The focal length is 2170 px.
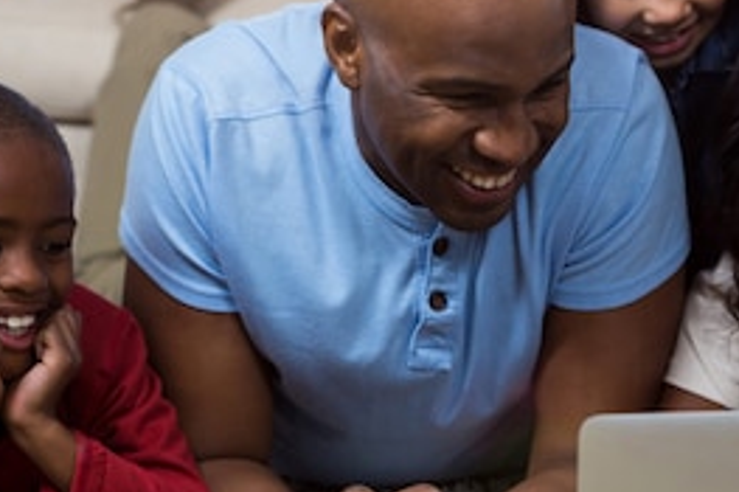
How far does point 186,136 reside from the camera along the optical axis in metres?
1.73

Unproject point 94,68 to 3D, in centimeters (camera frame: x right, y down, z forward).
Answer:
(-37, -24, 293)

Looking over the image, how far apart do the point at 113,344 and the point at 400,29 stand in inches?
16.7

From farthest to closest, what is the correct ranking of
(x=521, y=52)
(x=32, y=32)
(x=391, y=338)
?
(x=32, y=32)
(x=391, y=338)
(x=521, y=52)

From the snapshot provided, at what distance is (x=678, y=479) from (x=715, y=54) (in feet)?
2.59

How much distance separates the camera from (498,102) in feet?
4.90

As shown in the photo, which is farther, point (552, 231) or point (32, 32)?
point (32, 32)

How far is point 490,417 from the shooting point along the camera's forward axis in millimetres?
1843

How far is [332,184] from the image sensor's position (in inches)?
66.9

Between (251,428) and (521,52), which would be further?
(251,428)

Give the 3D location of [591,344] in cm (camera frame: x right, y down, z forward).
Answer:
(18, 8, 177)

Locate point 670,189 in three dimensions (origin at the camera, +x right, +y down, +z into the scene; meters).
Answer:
(0.24, -0.05, 1.76)

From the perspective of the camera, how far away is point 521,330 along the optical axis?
5.75 feet

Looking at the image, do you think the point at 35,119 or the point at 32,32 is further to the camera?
the point at 32,32

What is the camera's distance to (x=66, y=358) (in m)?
1.67

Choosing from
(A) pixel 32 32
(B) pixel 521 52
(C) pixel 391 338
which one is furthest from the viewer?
(A) pixel 32 32

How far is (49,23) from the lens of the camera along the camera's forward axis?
9.84ft

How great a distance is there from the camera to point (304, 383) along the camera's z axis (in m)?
1.80

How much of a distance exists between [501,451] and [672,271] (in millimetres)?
279

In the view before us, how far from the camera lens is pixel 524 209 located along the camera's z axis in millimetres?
1704

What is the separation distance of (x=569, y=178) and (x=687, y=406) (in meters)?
0.24

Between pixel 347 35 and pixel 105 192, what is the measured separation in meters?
0.89

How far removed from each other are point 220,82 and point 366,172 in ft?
0.48
